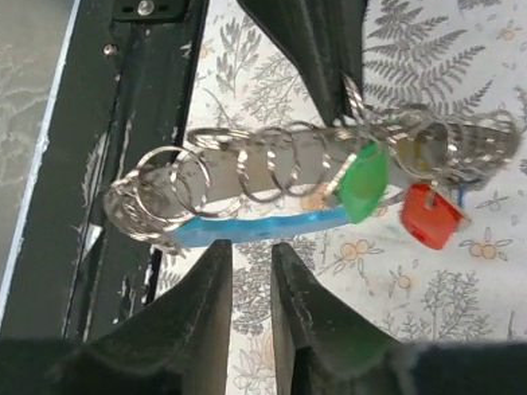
[request] pointing line of jaws within 2cm of the green key
True or false?
[reply] false
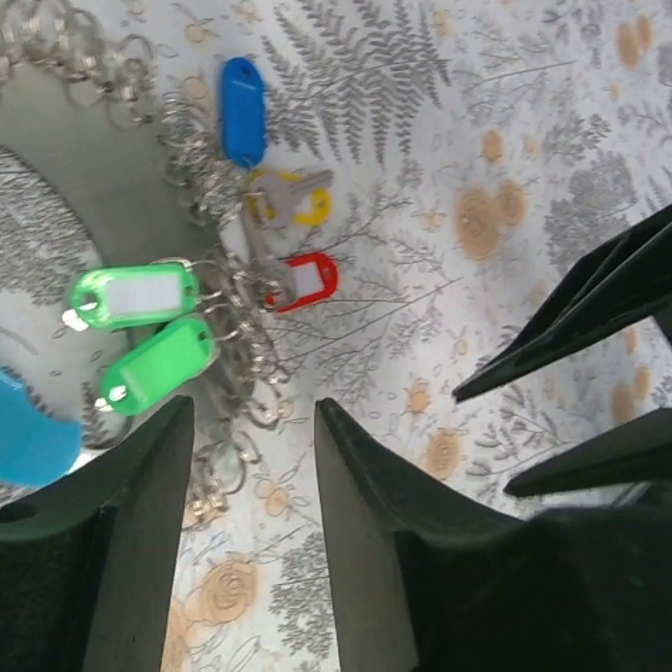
[request] pointing line of jaws within 2.5cm of the green key seen at (x=168, y=360)
True or false?
[reply] false
